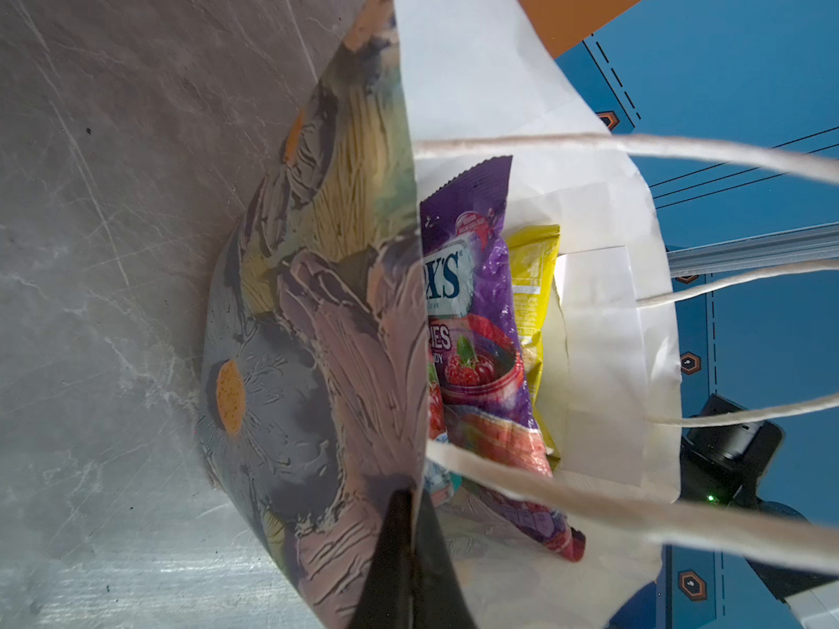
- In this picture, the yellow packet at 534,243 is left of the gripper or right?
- right
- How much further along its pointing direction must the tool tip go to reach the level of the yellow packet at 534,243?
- about 0.166 m
